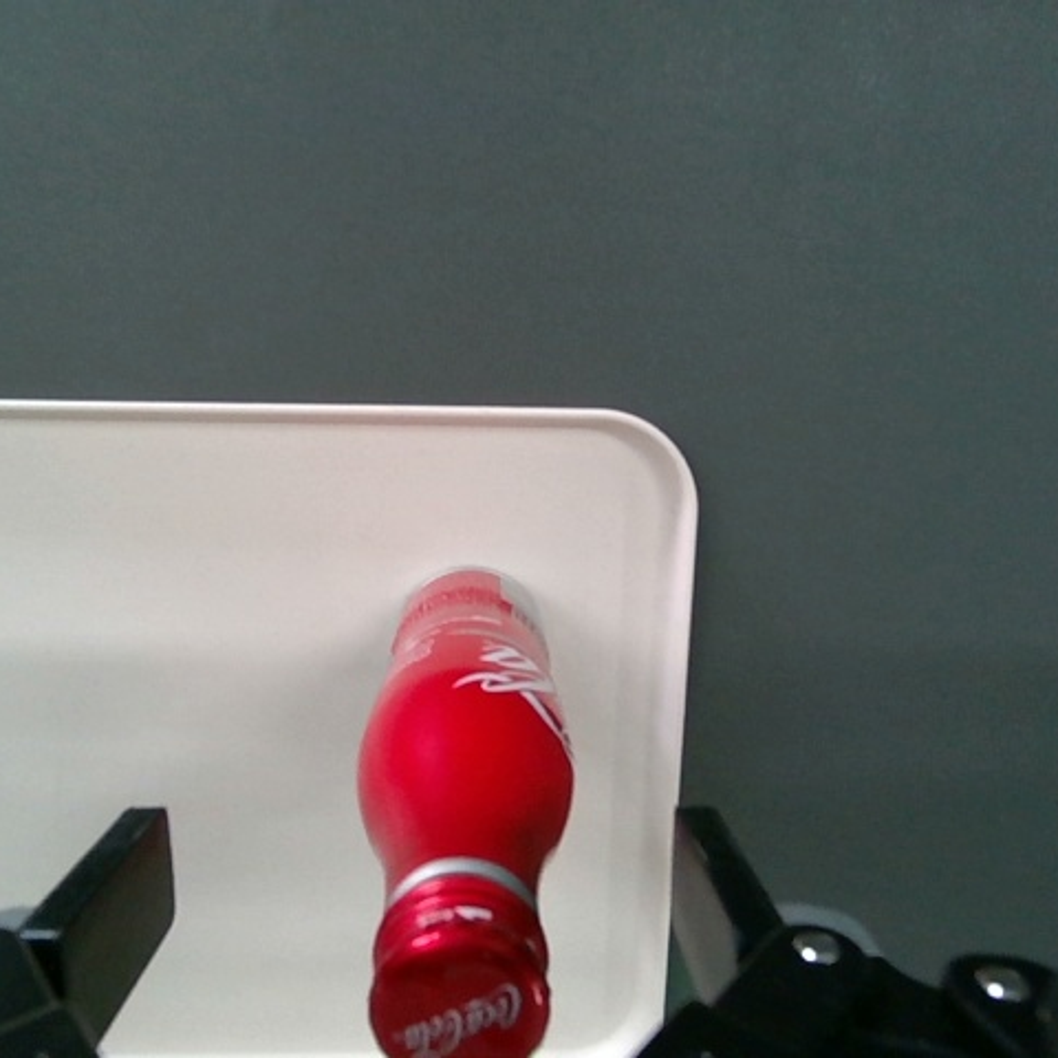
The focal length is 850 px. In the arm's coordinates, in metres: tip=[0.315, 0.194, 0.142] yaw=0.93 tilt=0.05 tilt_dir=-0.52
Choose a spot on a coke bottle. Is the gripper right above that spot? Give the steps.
Coke bottle: at (461, 796)
Where the gripper would land: (412, 822)
Error right in the image ≈ 0.009 m
Error up in the image ≈ 0.002 m
Image right, in the arm's axes = (cos(yaw), sin(yaw)) = (cos(0.93), sin(0.93)) = (0.598, 0.802)
Image up, in the arm's axes = (-sin(yaw), cos(yaw)) = (-0.802, 0.598)
Move = error right × image right + error up × image up = 0.009 × (0.598, 0.802) + 0.002 × (-0.802, 0.598) = (0.004, 0.008) m
Goal = tip + move = (0.315, 0.194) + (0.004, 0.008) = (0.319, 0.202) m
Distance to move = √(0.004² + 0.008²) = 0.009 m
Lined up (within 0.02 m)? 0.009 < 0.02, so yes
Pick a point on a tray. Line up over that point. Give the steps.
Tray: at (84, 640)
Where the gripper would land: (412, 822)
Error right in the image ≈ -0.128 m
Error up in the image ≈ -0.012 m, ignoring height (the point only appears above the landing spot because of the viewpoint)
Image right, in the arm's axes = (cos(yaw), sin(yaw)) = (cos(0.93), sin(0.93)) = (0.598, 0.802)
Image up, in the arm's axes = (-sin(yaw), cos(yaw)) = (-0.802, 0.598)
Move = error right × image right + error up × image up = -0.128 × (0.598, 0.802) + (-0.012) × (-0.802, 0.598) = (-0.067, -0.110) m
Goal = tip + move = (0.315, 0.194) + (-0.067, -0.110) = (0.248, 0.084) m
Distance to move = √((-0.067)² + (-0.110)²) = 0.129 m
Lined up already (within 0.02 m)? 0.129 ≥ 0.02, so no
